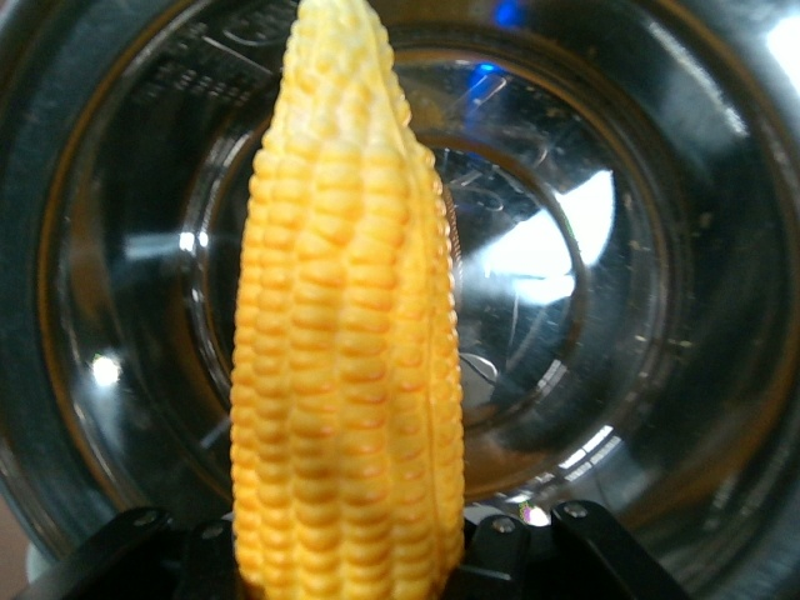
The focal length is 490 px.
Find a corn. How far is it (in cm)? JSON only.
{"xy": [348, 434], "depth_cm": 8.3}
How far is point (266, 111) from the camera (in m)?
0.195
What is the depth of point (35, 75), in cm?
14.8
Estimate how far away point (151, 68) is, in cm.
16.7
